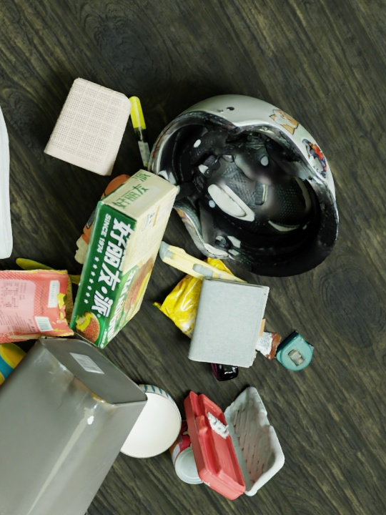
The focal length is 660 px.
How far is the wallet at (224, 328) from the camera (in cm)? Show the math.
Edge pixels: (237, 282), (220, 364)
Actual size ≈ 12.7 cm
Size in the image = √((237 − 220)² + (364 − 282)²) = 84 px
Distance from the camera = focal length × actual size / size in the image = 660 × 12.7 / 84 = 99.8 cm
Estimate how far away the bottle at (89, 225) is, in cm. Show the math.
Edge pixels: (122, 174), (76, 260)
Actual size ≈ 14.5 cm
Size in the image = √((122 − 76)² + (260 − 174)²) = 98 px
Distance from the camera = focal length × actual size / size in the image = 660 × 14.5 / 98 = 97.7 cm
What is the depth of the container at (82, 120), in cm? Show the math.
Edge pixels: (106, 87), (76, 165)
Actual size ≈ 11.8 cm
Size in the image = √((106 − 76)² + (165 − 87)²) = 84 px
Distance from the camera = focal length × actual size / size in the image = 660 × 11.8 / 84 = 92.7 cm
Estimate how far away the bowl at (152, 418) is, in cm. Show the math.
Edge pixels: (157, 386), (137, 458)
Actual size ≈ 12.0 cm
Size in the image = √((157 − 137)² + (458 − 386)²) = 75 px
Distance from the camera = focal length × actual size / size in the image = 660 × 12.0 / 75 = 105.6 cm
